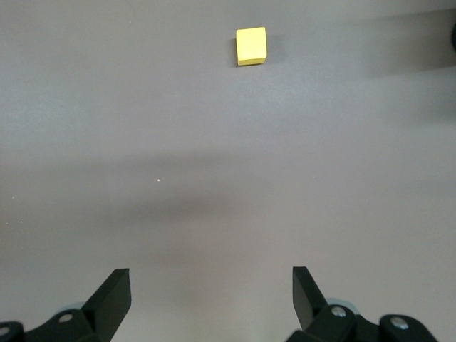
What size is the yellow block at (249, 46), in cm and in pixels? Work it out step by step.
Physical span ≈ 4.9 cm
Edges: (236, 47), (265, 45)
Span in pixels = √((265 - 236)² + (47 - 45)²) = 29 px
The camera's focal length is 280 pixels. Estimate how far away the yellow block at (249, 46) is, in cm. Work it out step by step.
Depth = focal length · physical span / span in pixels = 280 · 4.9 / 29 = 47.3 cm
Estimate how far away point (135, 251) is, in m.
0.593
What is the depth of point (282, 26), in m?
0.497
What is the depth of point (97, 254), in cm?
59.7
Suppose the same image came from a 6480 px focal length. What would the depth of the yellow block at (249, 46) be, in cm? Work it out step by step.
Depth = focal length · physical span / span in pixels = 6480 · 4.9 / 29 = 1094.9 cm
